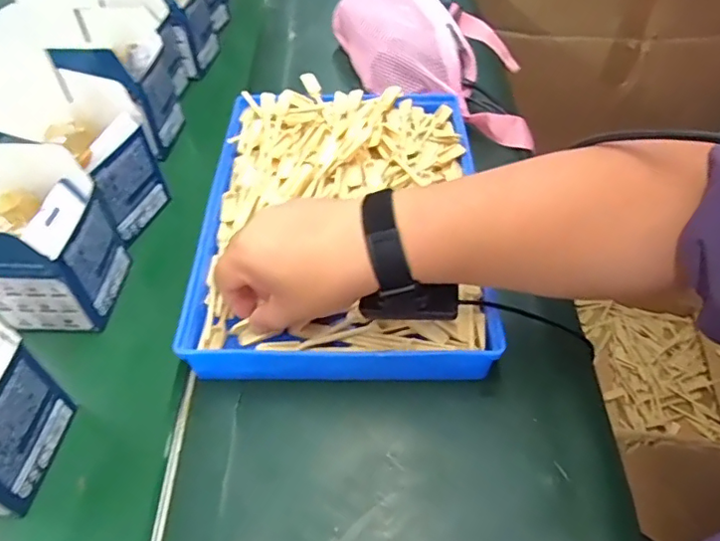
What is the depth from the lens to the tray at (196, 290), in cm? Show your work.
Edge pixels: (172, 340), (506, 340)
Real span parallel to the image plane ≈ 29.2 cm
Span in the image = 506 - 172 = 334 px
Focal length ≈ 560 px
Depth = focal length × real span / span in the image = 560 × 29.2 / 334 = 49.0 cm
